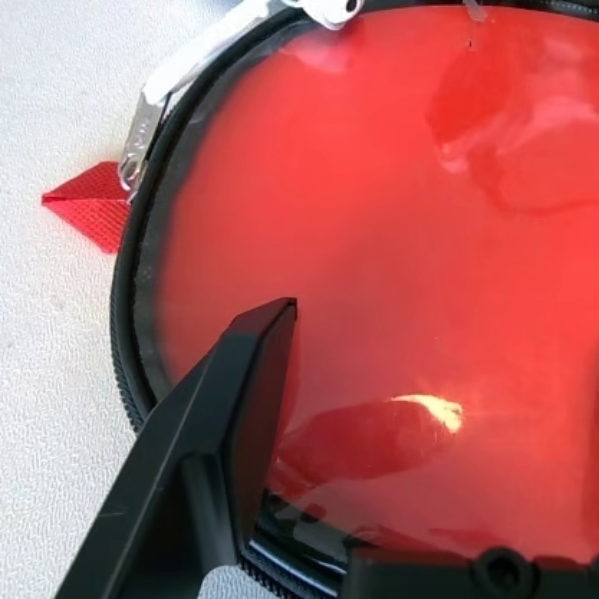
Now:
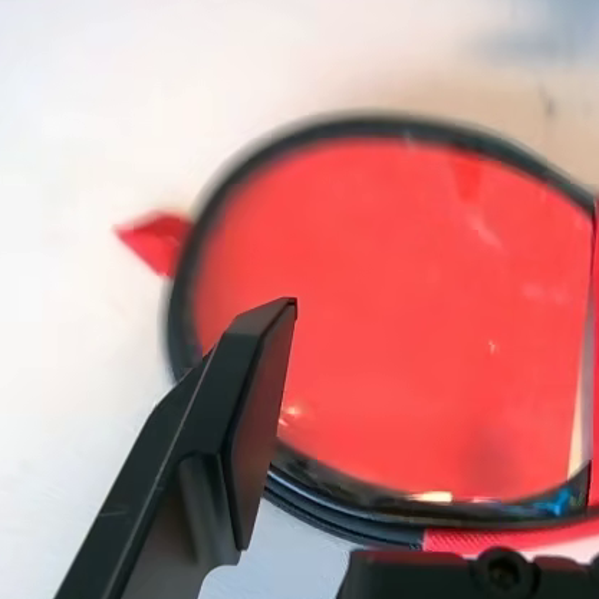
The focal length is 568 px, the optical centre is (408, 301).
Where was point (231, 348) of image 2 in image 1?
on the gripper
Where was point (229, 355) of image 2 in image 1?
on the gripper
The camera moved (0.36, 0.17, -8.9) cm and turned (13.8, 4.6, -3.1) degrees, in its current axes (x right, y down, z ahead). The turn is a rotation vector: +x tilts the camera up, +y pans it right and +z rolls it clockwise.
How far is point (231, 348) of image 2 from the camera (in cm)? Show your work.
Match in image 1: it moves with the camera, so can't triangulate
Estimated depth ≈ 9.7 cm
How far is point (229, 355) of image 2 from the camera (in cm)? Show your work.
Match in image 1: it moves with the camera, so can't triangulate
Estimated depth ≈ 9.6 cm
